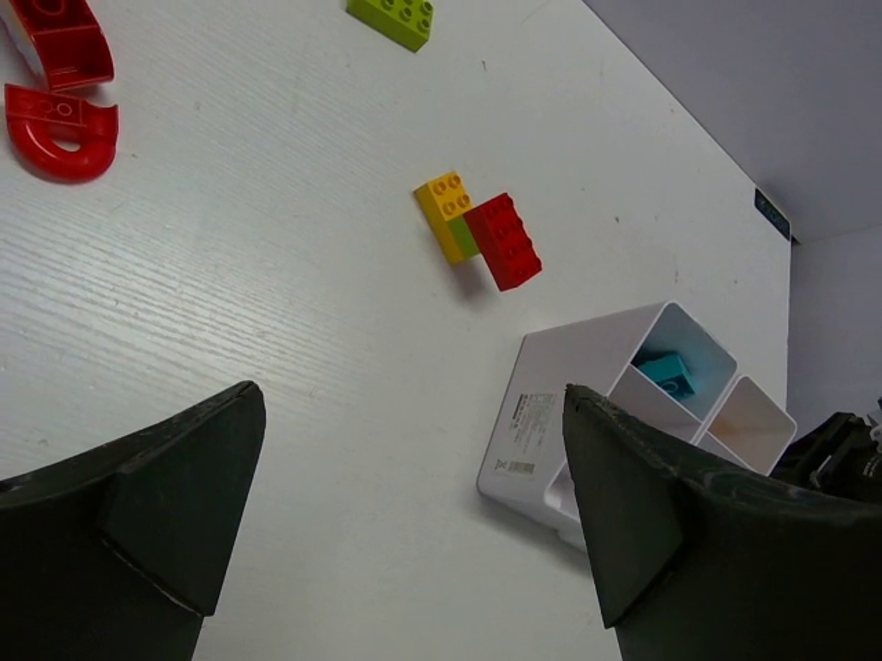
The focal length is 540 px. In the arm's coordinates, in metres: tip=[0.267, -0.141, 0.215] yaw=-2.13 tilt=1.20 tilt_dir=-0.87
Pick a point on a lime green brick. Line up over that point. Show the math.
Lime green brick: pixel (458, 226)
Where the gripper would land: (207, 422)
Error right in the picture ≈ 0.156 m
Error up in the picture ≈ 0.147 m
Picture right, in the arm's axes = (cos(yaw), sin(yaw)) = (cos(-2.13), sin(-2.13)) = (-0.531, -0.848)
Picture up, in the arm's axes = (-sin(yaw), cos(yaw)) = (0.848, -0.531)
Move = error right × picture right + error up × picture up = 0.156 × (-0.531, -0.848) + 0.147 × (0.848, -0.531) = (0.042, -0.210) m
Goal = tip + move = (0.267, -0.141) + (0.042, -0.210) = (0.309, -0.351) m
Length of the move = √(0.042² + (-0.210)²) = 0.214 m
Lined up already (within 0.02 m)? 0.214 ≥ 0.02, so no
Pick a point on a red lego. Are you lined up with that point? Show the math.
Red lego: pixel (494, 223)
Where the gripper would land: (207, 422)
Error right in the picture ≈ 0.164 m
Error up in the picture ≈ 0.140 m
Picture right, in the arm's axes = (cos(yaw), sin(yaw)) = (cos(-2.13), sin(-2.13)) = (-0.531, -0.848)
Picture up, in the arm's axes = (-sin(yaw), cos(yaw)) = (0.848, -0.531)
Move = error right × picture right + error up × picture up = 0.164 × (-0.531, -0.848) + 0.140 × (0.848, -0.531) = (0.032, -0.213) m
Goal = tip + move = (0.267, -0.141) + (0.032, -0.213) = (0.299, -0.354) m
Length of the move = √(0.032² + (-0.213)²) = 0.215 m
Lined up (within 0.02 m)? 0.215 ≥ 0.02, so no
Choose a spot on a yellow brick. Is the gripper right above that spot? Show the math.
Yellow brick: pixel (443, 198)
Where the gripper would land: (207, 422)
Error right in the picture ≈ 0.147 m
Error up in the picture ≈ 0.169 m
Picture right, in the arm's axes = (cos(yaw), sin(yaw)) = (cos(-2.13), sin(-2.13)) = (-0.531, -0.848)
Picture up, in the arm's axes = (-sin(yaw), cos(yaw)) = (0.848, -0.531)
Move = error right × picture right + error up × picture up = 0.147 × (-0.531, -0.848) + 0.169 × (0.848, -0.531) = (0.065, -0.214) m
Goal = tip + move = (0.267, -0.141) + (0.065, -0.214) = (0.332, -0.355) m
Length of the move = √(0.065² + (-0.214)²) = 0.224 m
Lined up (within 0.02 m)? 0.224 ≥ 0.02, so no
